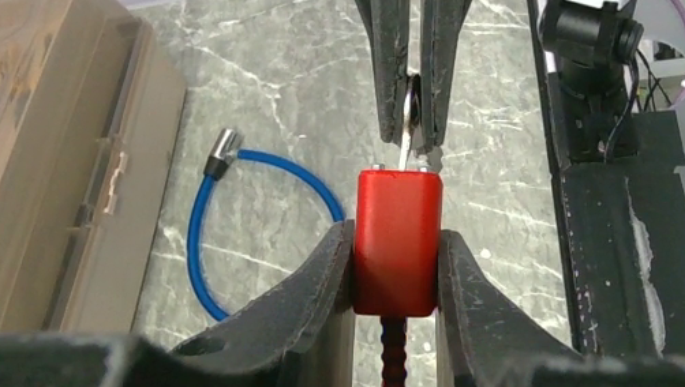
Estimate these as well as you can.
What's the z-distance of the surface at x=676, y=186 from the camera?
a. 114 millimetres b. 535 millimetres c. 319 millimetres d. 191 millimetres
b

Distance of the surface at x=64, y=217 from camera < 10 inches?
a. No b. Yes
a

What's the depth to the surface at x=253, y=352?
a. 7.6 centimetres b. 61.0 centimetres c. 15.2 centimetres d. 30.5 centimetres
a

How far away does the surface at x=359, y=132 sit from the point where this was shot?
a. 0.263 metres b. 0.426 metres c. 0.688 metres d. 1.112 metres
c

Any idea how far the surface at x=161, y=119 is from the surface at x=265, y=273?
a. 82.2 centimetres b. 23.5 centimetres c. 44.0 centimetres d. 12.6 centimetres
b

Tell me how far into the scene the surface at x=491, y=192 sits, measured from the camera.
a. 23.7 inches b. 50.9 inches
a

